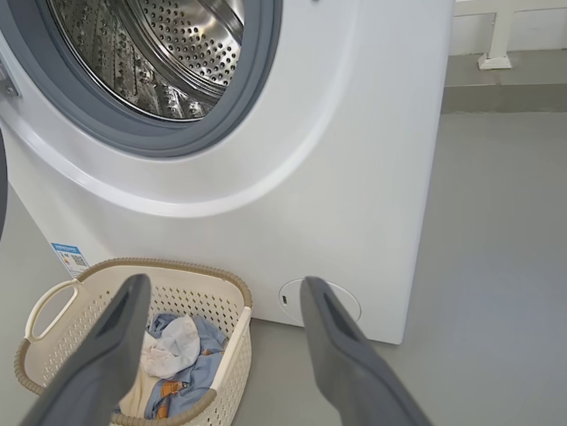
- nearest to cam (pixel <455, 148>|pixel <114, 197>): Pixel <114, 197>.
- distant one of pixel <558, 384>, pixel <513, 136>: Pixel <513, 136>.
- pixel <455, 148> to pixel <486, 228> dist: 0.256 meters.
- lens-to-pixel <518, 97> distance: 0.929 meters.
